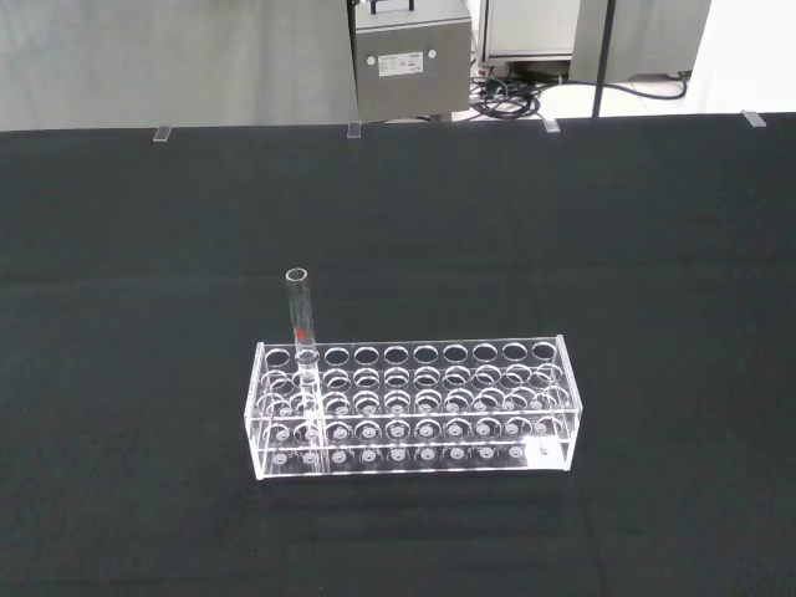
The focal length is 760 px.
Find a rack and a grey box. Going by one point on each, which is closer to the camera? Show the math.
Rack: pixel (411, 408), depth: about 60.4 cm
Grey box: pixel (413, 60), depth: about 193.4 cm
Depths: 60.4 < 193.4
Closer: rack
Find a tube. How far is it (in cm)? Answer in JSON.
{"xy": [301, 337], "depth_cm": 58.7}
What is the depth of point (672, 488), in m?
0.596
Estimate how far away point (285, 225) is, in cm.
87.4
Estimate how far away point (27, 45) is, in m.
1.648
